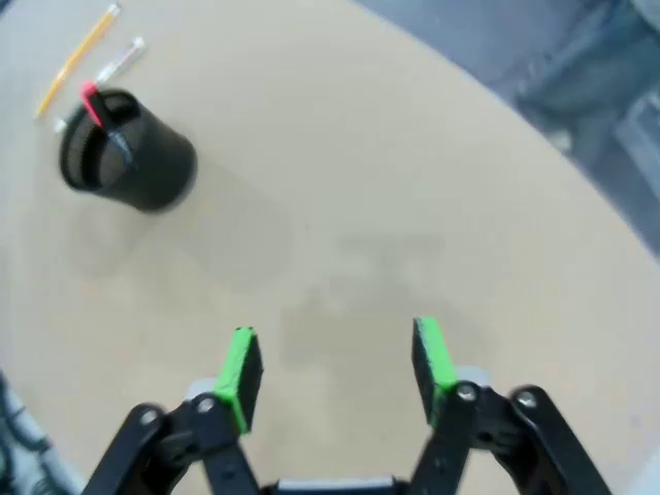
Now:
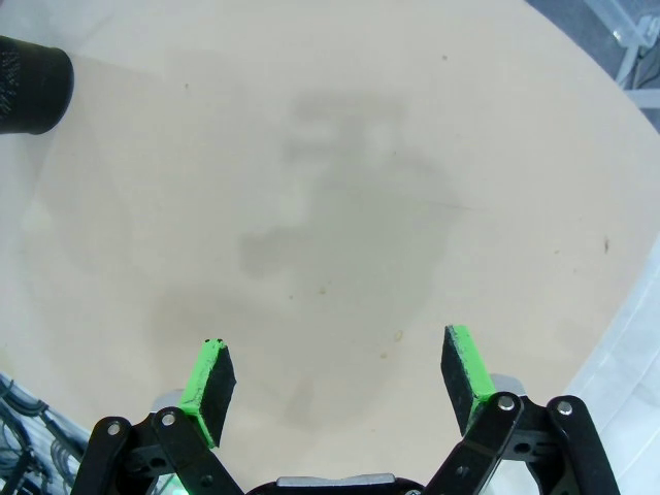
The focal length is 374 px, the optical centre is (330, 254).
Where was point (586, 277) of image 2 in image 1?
[612, 455]
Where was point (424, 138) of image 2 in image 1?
[504, 323]
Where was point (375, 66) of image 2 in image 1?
[477, 251]
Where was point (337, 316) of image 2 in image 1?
[389, 465]
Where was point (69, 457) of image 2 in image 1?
out of view
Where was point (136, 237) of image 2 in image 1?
[219, 348]
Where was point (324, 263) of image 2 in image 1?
[391, 417]
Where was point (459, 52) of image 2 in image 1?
[547, 247]
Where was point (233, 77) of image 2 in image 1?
[352, 231]
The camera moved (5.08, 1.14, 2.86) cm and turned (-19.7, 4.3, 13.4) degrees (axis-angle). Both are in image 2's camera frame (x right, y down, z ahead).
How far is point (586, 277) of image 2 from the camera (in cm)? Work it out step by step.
In image 1: (612, 455)
Lens distortion: too large to triangulate
Depth ≈ 30.7 cm
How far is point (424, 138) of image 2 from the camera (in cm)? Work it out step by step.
In image 1: (504, 323)
Lens distortion: too large to triangulate
Depth ≈ 26.9 cm
